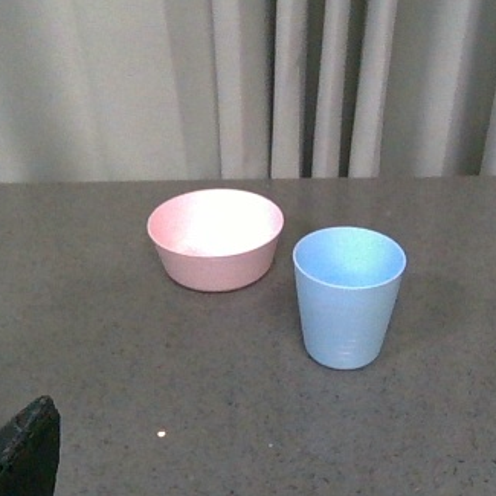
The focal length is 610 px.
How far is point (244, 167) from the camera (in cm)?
69.5
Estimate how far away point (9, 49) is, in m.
0.632
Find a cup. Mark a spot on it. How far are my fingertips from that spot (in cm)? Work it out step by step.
Where the fingertips would meet: at (306, 410), depth ~ 10.0 cm
Cup: at (347, 266), depth ~ 45.6 cm
Forward = object depth - fingertip depth = 45.6 - 10.0 = 35.6 cm
Right of the fingertips ~ 5.9 cm
Down from the fingertips ~ -2.8 cm
Total distance = sqrt(forward**2 + right**2 + down**2) = sqrt(35.6**2 + 5.9**2 + (-2.8)**2) = 36.2 cm
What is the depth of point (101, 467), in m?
0.367
